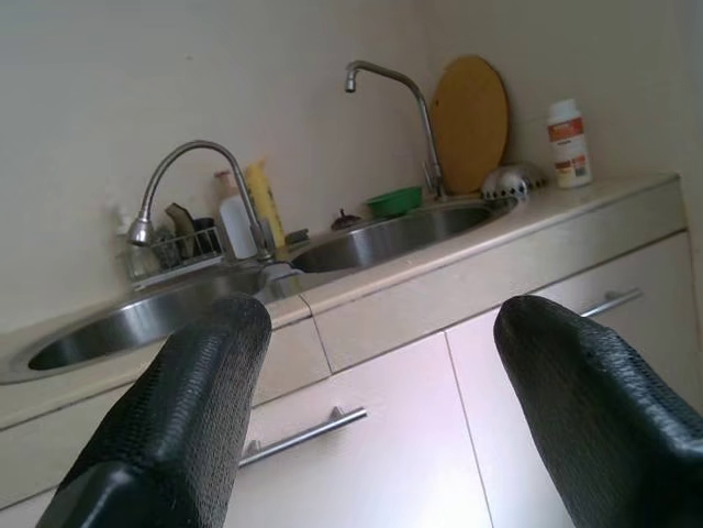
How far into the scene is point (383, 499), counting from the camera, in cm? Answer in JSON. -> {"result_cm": 53.2}
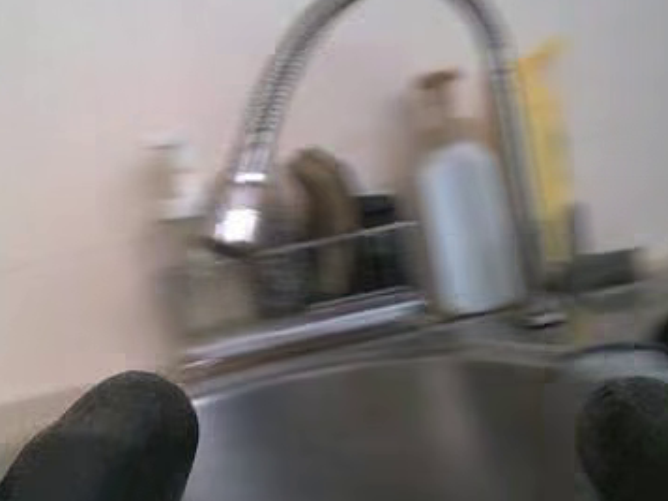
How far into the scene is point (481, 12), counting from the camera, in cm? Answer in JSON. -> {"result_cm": 50.4}
